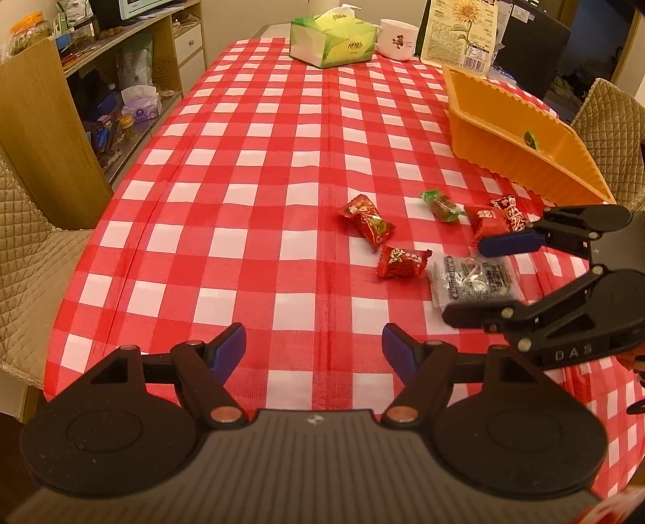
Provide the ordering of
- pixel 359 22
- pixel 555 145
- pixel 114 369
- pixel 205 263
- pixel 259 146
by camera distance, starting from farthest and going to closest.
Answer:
pixel 359 22, pixel 555 145, pixel 259 146, pixel 205 263, pixel 114 369

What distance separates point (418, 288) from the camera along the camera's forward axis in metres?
0.222

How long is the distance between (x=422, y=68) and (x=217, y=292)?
0.602m

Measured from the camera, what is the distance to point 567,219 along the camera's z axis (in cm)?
16.8

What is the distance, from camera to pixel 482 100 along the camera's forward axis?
38.6 centimetres

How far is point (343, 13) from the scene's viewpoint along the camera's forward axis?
1.371 ft

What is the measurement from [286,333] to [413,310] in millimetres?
94

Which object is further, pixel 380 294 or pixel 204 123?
pixel 204 123

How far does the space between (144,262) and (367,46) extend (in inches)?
20.56

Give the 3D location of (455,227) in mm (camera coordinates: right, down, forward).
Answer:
(132, -26, 262)

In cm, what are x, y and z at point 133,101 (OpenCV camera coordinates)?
(-63.2, -53.5, 80.7)

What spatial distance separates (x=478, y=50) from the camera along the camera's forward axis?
0.515 meters

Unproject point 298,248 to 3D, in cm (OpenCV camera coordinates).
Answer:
(-1.3, -0.5, 23.4)

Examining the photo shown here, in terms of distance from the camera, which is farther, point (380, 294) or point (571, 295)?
point (380, 294)

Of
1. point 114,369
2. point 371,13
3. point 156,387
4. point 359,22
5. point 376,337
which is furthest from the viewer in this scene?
point 371,13

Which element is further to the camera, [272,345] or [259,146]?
[259,146]

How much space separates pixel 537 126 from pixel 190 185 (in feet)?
1.747

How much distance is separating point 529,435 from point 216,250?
0.741 feet

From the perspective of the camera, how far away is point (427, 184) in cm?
29.5

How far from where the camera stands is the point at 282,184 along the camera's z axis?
27.4cm

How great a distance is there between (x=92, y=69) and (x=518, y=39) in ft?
5.199

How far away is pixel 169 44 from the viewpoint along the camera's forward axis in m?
0.821

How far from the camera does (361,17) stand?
99.6cm
